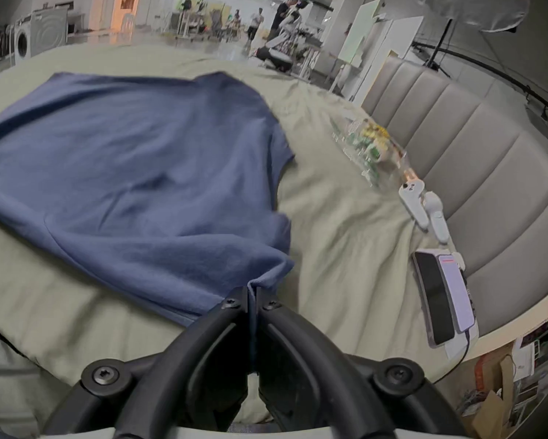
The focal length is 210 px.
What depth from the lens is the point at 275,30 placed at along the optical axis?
2.899m

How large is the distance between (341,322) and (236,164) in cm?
23.6

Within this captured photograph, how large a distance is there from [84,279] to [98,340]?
55 millimetres

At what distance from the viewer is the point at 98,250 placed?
135mm

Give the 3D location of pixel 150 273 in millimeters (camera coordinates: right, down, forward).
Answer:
(-96, 45, 142)

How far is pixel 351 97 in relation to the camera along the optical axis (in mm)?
2969

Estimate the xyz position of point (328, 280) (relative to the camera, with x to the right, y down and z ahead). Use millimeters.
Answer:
(62, 68, 225)

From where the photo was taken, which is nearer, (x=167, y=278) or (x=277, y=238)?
(x=167, y=278)

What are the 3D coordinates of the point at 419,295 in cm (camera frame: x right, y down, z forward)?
(22.5, 12.1, 26.0)

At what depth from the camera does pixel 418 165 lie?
1.863 feet

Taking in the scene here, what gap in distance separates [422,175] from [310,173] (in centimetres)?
46.4

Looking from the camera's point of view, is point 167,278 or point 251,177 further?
point 251,177

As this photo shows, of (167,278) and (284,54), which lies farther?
(284,54)

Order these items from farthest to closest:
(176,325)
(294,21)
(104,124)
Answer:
1. (294,21)
2. (104,124)
3. (176,325)

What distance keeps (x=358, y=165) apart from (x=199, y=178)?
1.152 ft

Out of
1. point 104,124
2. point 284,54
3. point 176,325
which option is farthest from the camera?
point 284,54

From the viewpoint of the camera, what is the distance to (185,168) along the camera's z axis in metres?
0.247

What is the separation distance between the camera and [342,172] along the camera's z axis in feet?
1.284

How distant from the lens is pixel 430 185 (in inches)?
20.20

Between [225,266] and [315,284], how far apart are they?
104 millimetres

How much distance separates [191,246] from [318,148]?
350mm

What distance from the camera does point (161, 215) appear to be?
19.3 centimetres

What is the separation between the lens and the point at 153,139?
25.9cm
